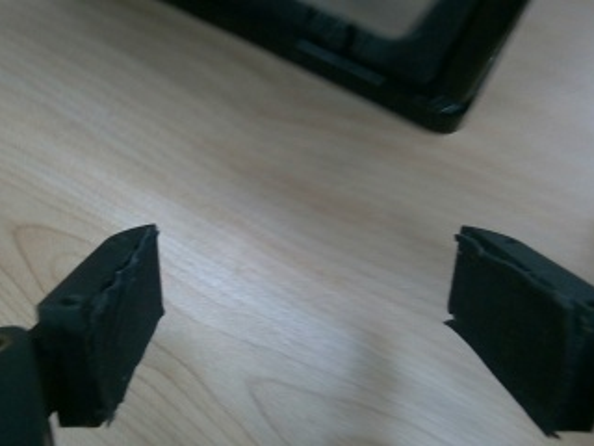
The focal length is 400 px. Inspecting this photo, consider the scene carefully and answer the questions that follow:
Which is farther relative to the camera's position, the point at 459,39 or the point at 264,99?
the point at 264,99

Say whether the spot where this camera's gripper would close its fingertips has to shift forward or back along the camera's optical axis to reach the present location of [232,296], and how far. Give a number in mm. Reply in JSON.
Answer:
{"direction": "forward", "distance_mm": 21}

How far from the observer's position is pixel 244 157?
0.16 m

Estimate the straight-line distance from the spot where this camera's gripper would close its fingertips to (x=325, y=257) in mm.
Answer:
33

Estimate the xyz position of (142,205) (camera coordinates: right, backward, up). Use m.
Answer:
(-0.058, -0.146, 0.007)

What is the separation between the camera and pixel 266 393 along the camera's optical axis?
12.1 cm

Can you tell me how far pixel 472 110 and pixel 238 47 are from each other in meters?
0.11

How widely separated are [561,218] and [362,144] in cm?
8.1

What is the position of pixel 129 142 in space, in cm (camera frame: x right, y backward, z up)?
(-6.8, -15.9, 3.3)

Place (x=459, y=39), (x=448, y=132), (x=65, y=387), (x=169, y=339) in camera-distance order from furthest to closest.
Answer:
(x=448, y=132), (x=459, y=39), (x=169, y=339), (x=65, y=387)

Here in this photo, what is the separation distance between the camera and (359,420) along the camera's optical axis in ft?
0.39

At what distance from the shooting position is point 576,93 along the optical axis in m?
0.20

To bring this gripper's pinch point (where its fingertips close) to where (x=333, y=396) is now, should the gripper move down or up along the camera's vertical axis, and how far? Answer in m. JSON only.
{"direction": "down", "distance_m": 0.046}

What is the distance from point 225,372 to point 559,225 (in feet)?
0.44

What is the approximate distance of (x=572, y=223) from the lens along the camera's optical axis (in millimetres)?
160

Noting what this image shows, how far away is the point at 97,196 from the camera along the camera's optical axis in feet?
0.48

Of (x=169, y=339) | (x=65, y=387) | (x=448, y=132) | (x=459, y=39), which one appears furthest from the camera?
(x=448, y=132)

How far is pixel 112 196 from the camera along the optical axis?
0.481 ft

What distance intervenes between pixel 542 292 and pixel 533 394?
0.02 meters

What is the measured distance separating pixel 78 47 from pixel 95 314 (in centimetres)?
17.0

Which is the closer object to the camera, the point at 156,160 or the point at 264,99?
the point at 156,160

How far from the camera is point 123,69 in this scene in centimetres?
17.7

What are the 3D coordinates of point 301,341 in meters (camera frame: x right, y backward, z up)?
(0.001, -0.129, -0.038)

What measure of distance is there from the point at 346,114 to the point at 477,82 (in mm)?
53

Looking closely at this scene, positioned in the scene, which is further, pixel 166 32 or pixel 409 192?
pixel 166 32

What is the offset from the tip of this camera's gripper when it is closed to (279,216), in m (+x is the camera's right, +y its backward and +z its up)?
(-0.008, -0.037, 0.009)

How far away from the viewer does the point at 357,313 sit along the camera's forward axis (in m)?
0.14
